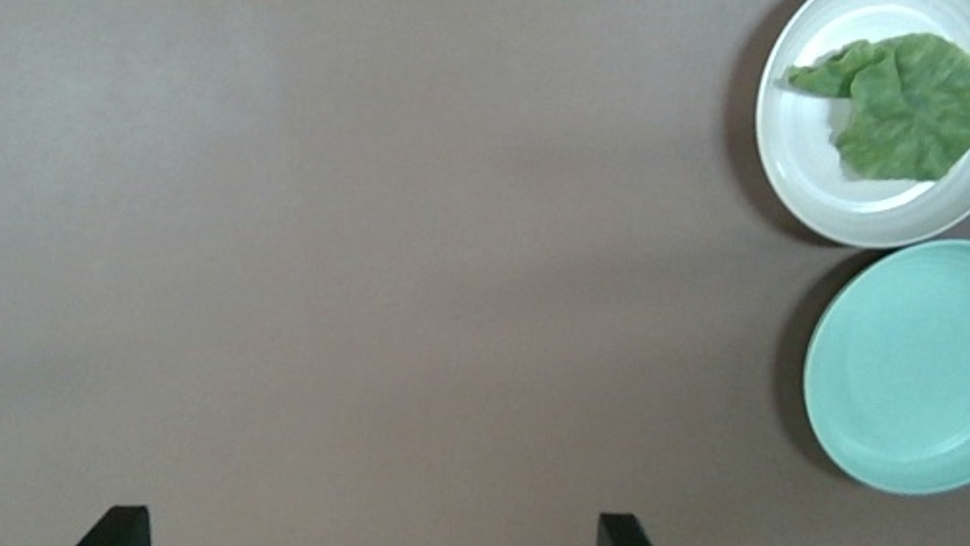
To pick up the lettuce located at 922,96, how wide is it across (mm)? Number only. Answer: 108
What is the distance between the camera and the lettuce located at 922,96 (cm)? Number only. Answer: 53.3
